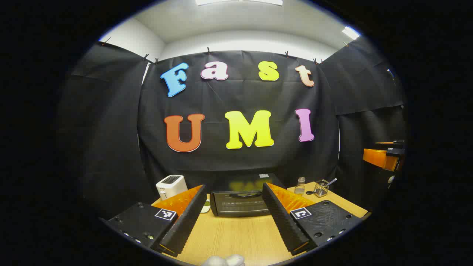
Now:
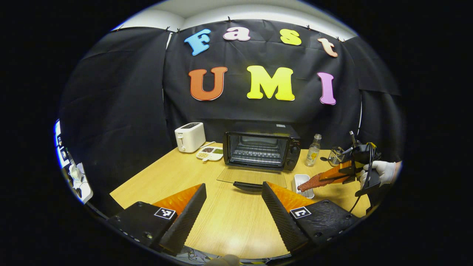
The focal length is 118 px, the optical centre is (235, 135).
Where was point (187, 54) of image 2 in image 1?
[162, 94]
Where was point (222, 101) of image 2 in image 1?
[201, 152]
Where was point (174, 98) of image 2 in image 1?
[151, 147]
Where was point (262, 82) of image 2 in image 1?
[240, 130]
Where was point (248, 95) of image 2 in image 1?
[227, 146]
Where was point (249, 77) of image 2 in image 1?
[227, 125]
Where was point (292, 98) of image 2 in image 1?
[272, 143]
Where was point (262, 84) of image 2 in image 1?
[241, 132]
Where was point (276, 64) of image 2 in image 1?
[254, 107]
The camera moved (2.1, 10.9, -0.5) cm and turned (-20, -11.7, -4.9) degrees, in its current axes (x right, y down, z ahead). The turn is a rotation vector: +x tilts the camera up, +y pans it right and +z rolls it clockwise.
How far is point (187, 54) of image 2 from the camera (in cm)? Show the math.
Same point in image 1: (162, 94)
Lens distortion: too large to triangulate
Depth ~ 66.8 cm
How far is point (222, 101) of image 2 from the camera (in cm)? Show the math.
Same point in image 1: (201, 152)
Lens distortion: too large to triangulate
Depth ~ 77.5 cm
